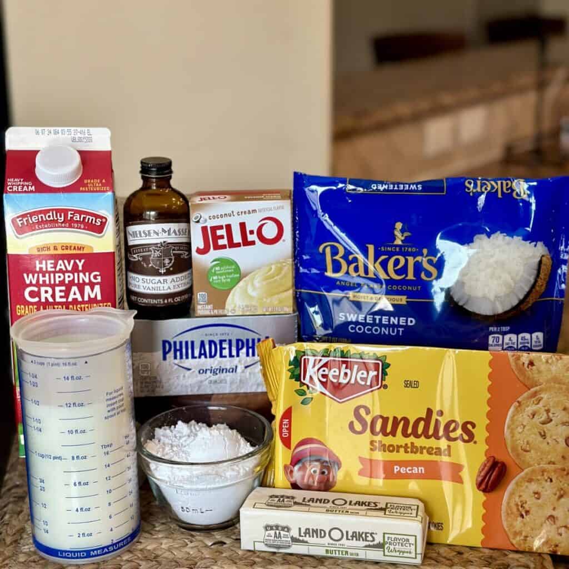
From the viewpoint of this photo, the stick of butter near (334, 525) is 31 inches away.
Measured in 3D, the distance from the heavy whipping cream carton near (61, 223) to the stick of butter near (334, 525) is 11 inches.
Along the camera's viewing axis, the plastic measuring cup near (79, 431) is 31 inches out.
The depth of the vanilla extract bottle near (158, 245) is 34 inches.
